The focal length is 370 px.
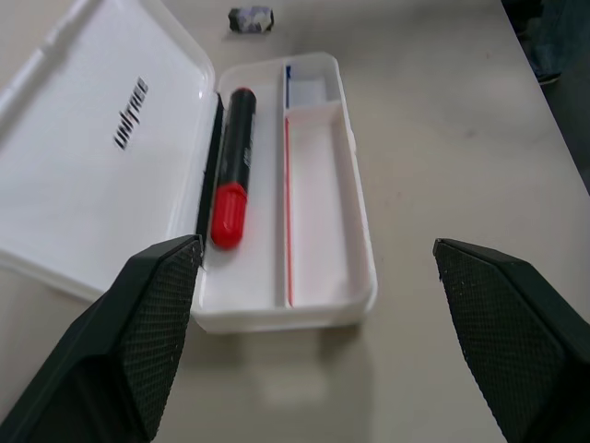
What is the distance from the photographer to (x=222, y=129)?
9.31 inches

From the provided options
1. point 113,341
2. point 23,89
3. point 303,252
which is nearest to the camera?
point 113,341

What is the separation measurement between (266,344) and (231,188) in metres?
0.081

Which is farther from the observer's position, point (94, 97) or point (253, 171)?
point (253, 171)

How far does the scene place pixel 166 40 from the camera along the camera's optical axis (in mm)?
217

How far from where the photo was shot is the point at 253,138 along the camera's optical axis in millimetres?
237

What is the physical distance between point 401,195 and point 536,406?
14.4cm

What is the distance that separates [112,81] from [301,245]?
12.0 centimetres

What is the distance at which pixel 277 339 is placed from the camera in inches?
6.46

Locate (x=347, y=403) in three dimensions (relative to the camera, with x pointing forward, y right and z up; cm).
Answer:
(14.4, 2.1, -7.2)

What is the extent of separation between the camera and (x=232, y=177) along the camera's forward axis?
7.74 inches

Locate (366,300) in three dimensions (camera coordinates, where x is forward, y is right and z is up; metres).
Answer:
(0.151, 0.030, -0.032)

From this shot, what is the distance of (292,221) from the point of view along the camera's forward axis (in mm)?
202

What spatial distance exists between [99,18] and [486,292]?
0.643 ft

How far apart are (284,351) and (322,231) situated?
65 millimetres

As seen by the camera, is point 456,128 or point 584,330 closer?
point 584,330

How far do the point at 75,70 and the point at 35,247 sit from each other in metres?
0.080

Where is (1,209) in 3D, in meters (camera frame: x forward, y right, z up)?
(0.110, -0.090, 0.004)

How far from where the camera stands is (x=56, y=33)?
0.145 m

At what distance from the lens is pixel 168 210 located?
184 mm

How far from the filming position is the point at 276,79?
0.878ft

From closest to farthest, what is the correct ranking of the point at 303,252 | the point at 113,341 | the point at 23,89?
the point at 113,341 < the point at 23,89 < the point at 303,252

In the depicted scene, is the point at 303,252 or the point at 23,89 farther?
the point at 303,252
